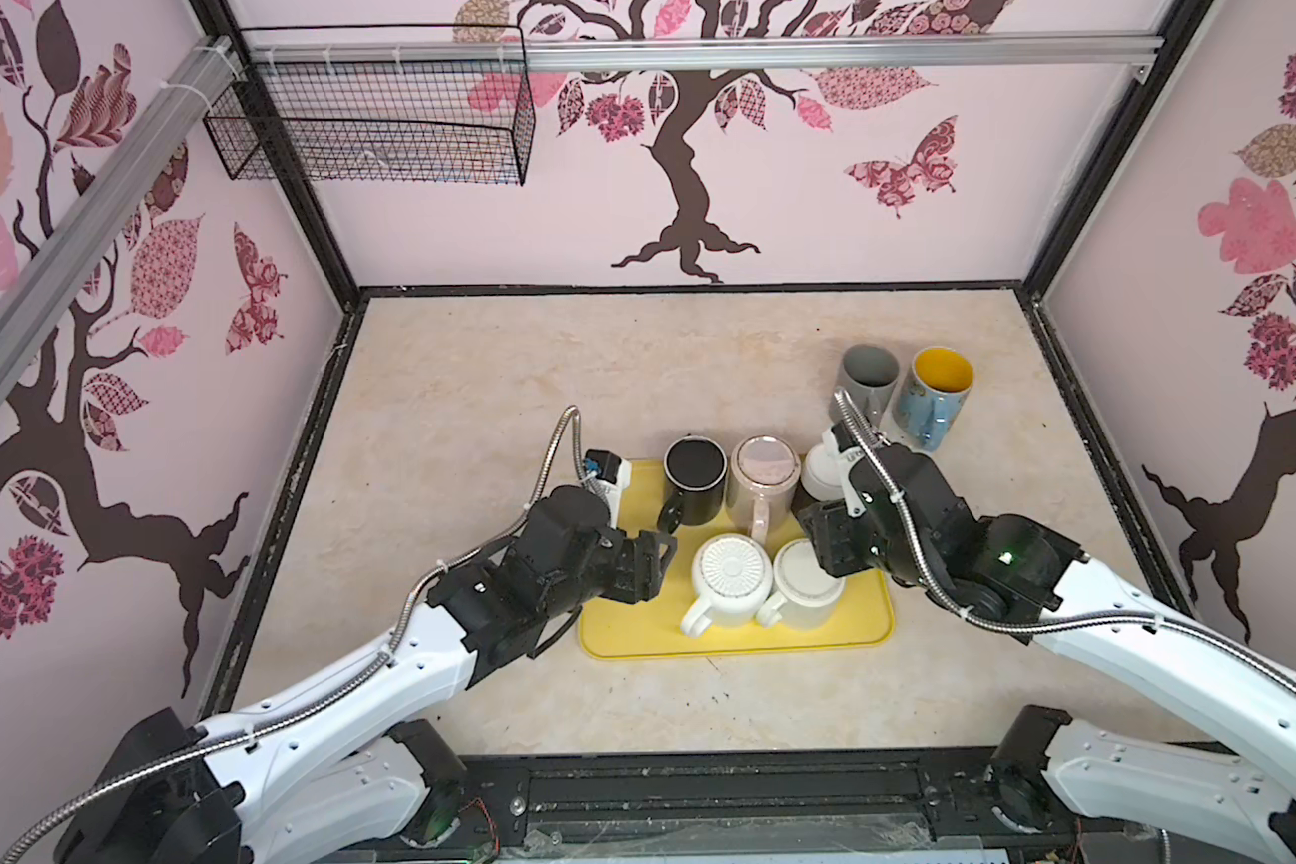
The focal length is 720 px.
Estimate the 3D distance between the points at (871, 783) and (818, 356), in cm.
59.1
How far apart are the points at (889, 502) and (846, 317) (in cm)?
68.0
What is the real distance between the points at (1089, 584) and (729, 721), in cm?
44.7
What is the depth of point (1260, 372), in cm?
82.3
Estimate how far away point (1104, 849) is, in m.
0.735
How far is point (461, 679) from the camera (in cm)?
54.7
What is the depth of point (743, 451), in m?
0.894
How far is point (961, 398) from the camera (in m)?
0.973
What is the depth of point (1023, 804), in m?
0.656
